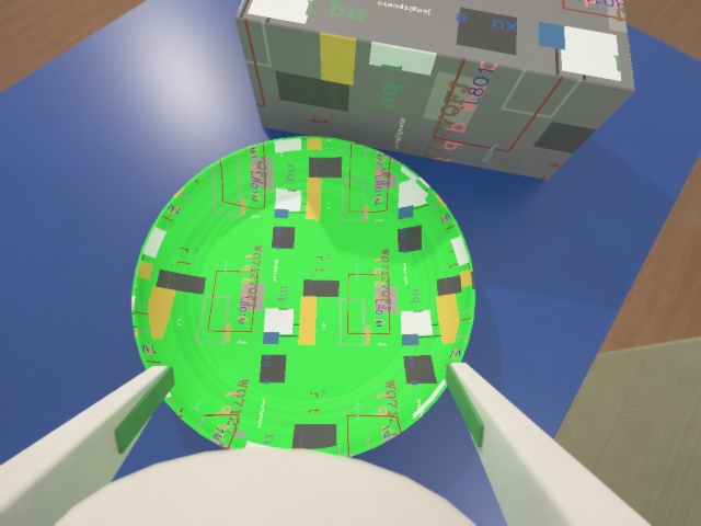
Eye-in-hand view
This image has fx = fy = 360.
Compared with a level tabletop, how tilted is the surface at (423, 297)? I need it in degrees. 30
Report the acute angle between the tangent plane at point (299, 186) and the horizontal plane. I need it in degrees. 30
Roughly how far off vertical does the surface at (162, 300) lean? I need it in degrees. 51
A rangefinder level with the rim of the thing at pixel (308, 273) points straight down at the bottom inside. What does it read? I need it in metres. 0.026
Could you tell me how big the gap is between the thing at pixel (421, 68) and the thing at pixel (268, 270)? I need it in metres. 0.020
